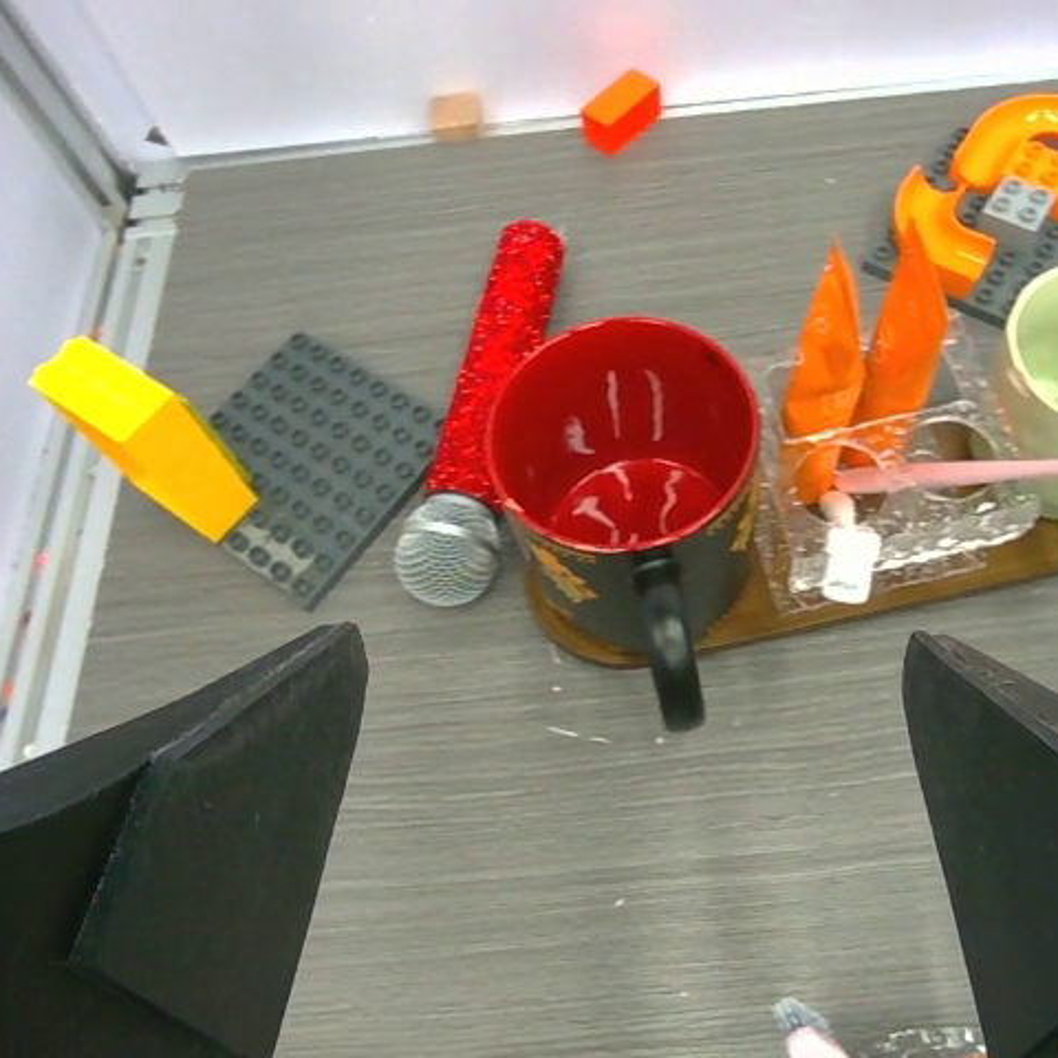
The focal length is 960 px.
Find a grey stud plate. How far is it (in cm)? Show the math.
Location: (327, 430)
Endpoints: (229, 551), (378, 377)
Span in the image = √((378 − 229)² + (551 − 377)²) = 229 px
Physical span ≈ 12.4 cm
Distance = focal length × physical span / span in the image = 960 × 12.4 / 229 = 52.0 cm
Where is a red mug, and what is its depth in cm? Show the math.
Location: (624, 408)
Endpoints: (610, 642), (631, 319)
Span in the image = √((631 − 610)² + (642 − 319)²) = 324 px
Physical span ≈ 13.4 cm
Distance = focal length × physical span / span in the image = 960 × 13.4 / 324 = 39.7 cm
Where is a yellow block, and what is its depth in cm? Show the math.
Location: (137, 419)
Endpoints: (62, 348), (239, 520)
Span in the image = √((239 − 62)² + (520 − 348)²) = 247 px
Physical span ≈ 11.4 cm
Distance = focal length × physical span / span in the image = 960 × 11.4 / 247 = 44.3 cm
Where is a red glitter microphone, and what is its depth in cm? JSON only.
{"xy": [450, 530], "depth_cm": 44.3}
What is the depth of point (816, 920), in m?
0.403
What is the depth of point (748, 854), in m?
0.417
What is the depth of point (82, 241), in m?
0.651
